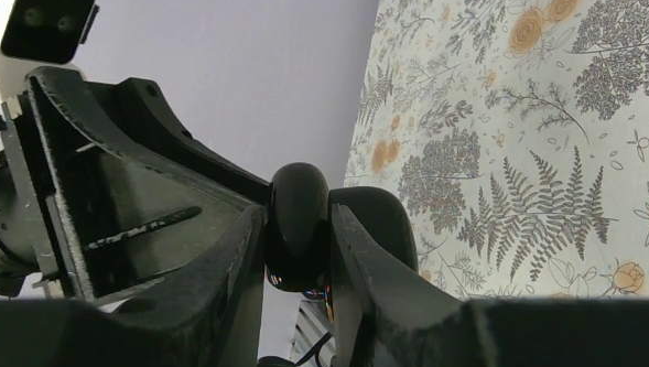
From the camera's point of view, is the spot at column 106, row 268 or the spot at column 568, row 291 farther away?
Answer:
spot at column 568, row 291
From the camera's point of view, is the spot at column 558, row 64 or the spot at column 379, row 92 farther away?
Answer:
spot at column 379, row 92
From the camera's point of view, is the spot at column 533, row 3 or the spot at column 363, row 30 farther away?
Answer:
spot at column 363, row 30
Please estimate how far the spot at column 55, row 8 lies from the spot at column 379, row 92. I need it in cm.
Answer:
52.9
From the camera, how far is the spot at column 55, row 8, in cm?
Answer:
21.3
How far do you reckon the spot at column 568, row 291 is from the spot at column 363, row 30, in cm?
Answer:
64.8
